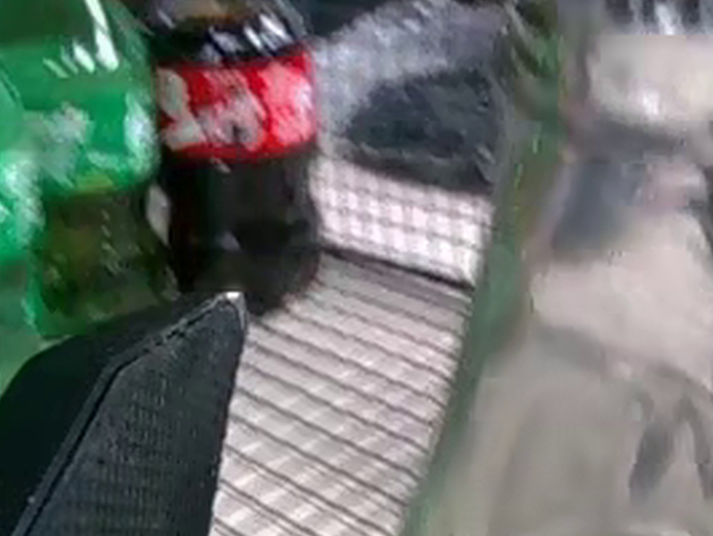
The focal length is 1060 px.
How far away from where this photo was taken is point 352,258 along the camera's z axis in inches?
18.49

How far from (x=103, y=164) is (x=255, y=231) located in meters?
0.065

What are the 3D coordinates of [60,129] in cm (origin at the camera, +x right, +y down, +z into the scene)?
(-9.1, -4.3, 34.8)

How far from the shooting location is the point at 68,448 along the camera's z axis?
0.231 ft

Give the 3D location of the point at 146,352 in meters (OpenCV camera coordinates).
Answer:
(-0.015, 0.006, 0.082)

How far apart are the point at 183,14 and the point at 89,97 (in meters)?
0.047

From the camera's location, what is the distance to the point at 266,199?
15.65 inches

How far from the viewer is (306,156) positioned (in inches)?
15.94

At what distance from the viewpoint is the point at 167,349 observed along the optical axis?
0.086 meters

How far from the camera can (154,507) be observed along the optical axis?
8.1 centimetres

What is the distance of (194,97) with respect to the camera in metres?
0.375

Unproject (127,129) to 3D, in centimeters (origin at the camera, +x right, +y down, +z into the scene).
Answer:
(-7.3, -4.5, 36.0)

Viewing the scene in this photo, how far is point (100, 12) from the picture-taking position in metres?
0.352

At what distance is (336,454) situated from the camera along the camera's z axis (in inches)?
13.08

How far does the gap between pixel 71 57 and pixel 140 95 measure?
2.6 centimetres
